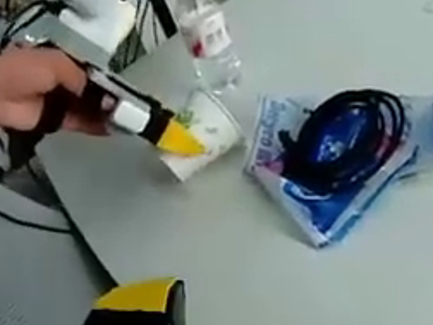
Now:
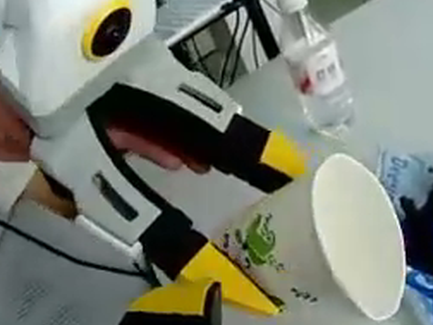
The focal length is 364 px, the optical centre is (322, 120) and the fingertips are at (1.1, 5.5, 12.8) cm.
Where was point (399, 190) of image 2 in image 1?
[277, 126]
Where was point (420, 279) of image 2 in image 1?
[295, 190]
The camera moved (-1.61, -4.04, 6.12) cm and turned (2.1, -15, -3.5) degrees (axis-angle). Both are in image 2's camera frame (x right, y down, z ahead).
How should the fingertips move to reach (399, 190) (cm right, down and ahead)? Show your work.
In image 1: (277, 126)
Lens distortion: small
Corrected for the turn = (277, 126) rotated by (-2.1, 15, 3.5) degrees = (372, 140)
Disparity in y = 140 - 190 = -50 px
Pixels from centre = 140 - 120 = 20 px
Depth = (focal length · move down - pixels from centre · move ahead) / disparity = (364 · (-4.04) - 20 · 6.12) / (-50) = (-1470.56 - 122.4) / (-50) = -1592.96 / (-50) = 31.9 cm
Right of the camera ≈ 7.0 cm
Down from the camera ≈ 6.2 cm
Offset = (right, down, depth) - fingertips = (7.0, 6.2, 31.9) - (1.1, 5.5, 12.8) = (5.9, 0.7, 19.1) cm
Would closing now pinch that exact spot? no
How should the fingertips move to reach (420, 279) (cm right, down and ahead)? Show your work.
In image 1: (295, 190)
Lens distortion: too large to triangulate
Depth by eye ≈ 22.8 cm
Right of the camera ≈ 6.8 cm
Down from the camera ≈ 11.0 cm
Offset = (right, down, depth) - fingertips = (6.8, 11.0, 22.8) - (1.1, 5.5, 12.8) = (5.7, 5.5, 10.0) cm
Would closing now pinch that exact spot? no
